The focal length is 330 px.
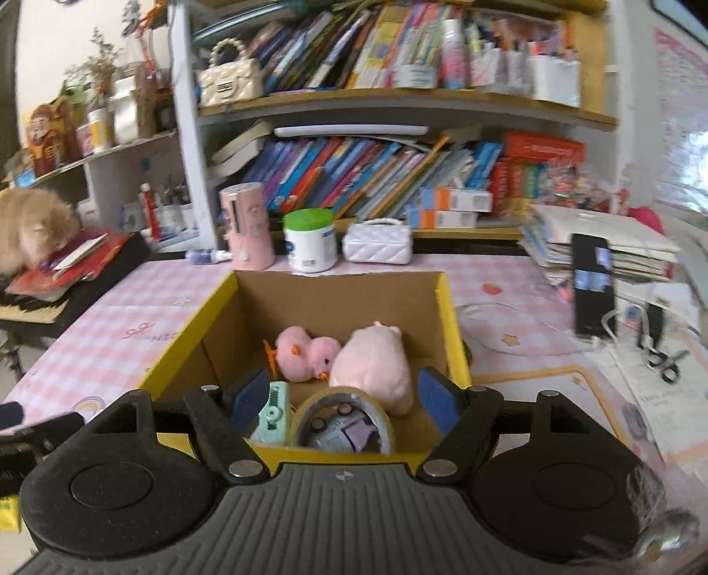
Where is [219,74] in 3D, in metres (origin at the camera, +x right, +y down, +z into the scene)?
(-0.246, -0.443, 0.528)

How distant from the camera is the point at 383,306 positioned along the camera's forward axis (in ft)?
1.201

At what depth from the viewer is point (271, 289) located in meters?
0.377

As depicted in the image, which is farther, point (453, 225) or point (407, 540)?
point (453, 225)

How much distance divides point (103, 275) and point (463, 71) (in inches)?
34.89

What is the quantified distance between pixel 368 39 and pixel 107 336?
30.05 inches

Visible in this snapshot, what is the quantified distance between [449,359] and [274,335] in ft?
0.750

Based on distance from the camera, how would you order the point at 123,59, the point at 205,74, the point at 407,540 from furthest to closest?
the point at 123,59 → the point at 205,74 → the point at 407,540

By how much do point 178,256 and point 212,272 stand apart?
0.215 metres

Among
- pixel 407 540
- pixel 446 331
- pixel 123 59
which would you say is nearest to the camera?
pixel 407 540

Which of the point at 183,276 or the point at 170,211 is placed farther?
the point at 170,211

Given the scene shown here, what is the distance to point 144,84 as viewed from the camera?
535 millimetres

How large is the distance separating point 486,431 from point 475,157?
71.4cm

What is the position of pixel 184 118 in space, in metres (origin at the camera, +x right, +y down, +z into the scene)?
(-0.325, -0.366, 0.564)

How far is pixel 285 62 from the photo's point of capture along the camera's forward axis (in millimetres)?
550

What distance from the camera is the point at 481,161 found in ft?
2.114

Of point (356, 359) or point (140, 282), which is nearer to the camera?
point (356, 359)

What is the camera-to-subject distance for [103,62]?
574 millimetres

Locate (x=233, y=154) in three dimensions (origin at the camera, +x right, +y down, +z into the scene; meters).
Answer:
(-0.236, -0.306, 0.655)

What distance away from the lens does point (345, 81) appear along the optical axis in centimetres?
59.0

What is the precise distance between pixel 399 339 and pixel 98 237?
2.820 ft

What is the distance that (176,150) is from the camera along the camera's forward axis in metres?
0.895

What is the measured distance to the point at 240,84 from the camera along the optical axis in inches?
21.09
